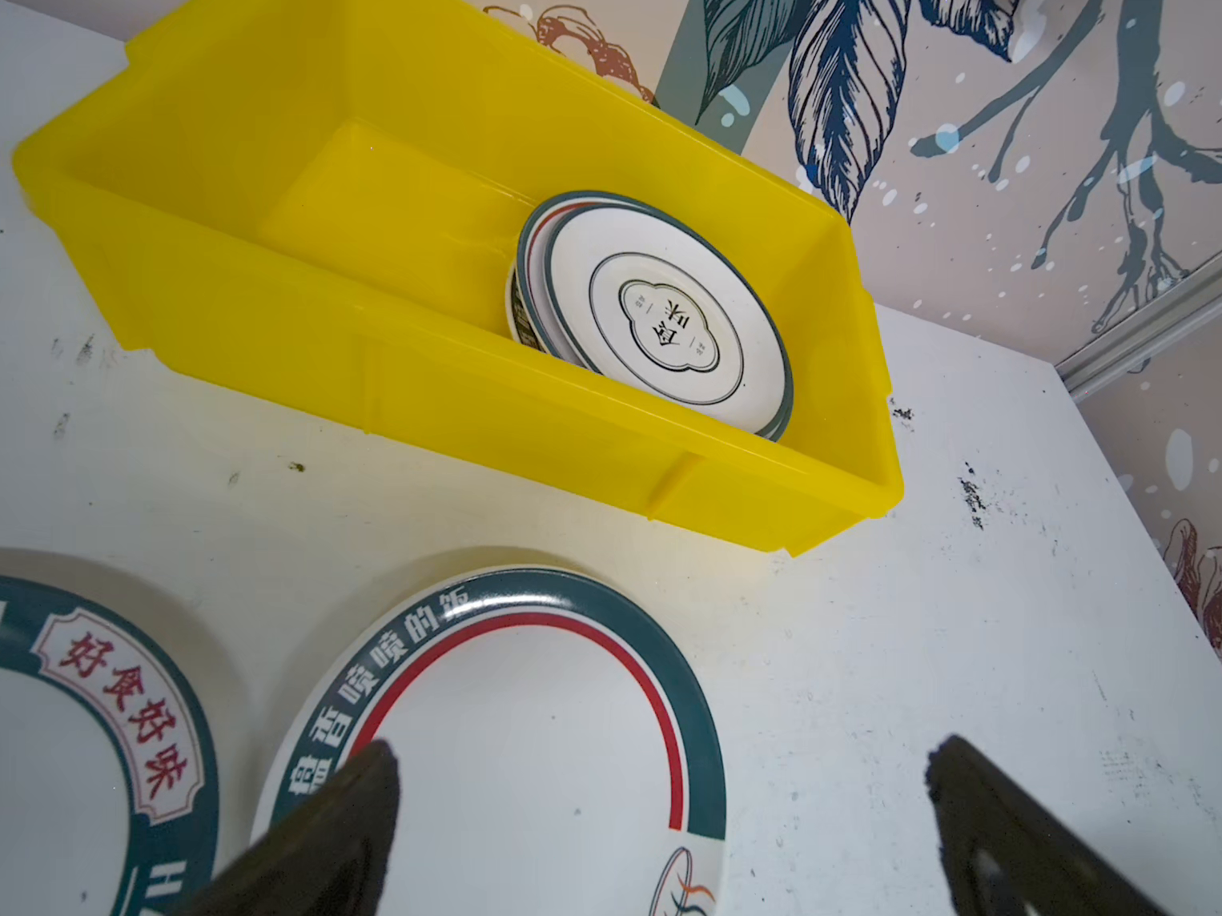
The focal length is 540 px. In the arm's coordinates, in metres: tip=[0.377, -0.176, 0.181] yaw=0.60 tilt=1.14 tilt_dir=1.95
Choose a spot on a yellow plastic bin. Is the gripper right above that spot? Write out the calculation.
Yellow plastic bin: at (247, 303)
Spot straight below the gripper: (480, 829)
Error right in the image: about -0.127 m
Error up in the image: about 0.150 m
Image right, in the arm's axes = (cos(yaw), sin(yaw)) = (cos(0.60), sin(0.60)) = (0.825, 0.565)
Image up, in the arm's axes = (-sin(yaw), cos(yaw)) = (-0.565, 0.825)
Move = error right * image right + error up * image up = -0.127 * (0.825, 0.565) + 0.150 * (-0.565, 0.825) = (-0.190, 0.052) m
New position = tip + move = (0.377, -0.176) + (-0.190, 0.052) = (0.187, -0.124) m
Distance to move = sqrt((-0.190)^2 + 0.052^2) = 0.197 m
Lined up (within 0.02 m)? 0.197 >= 0.02, so no
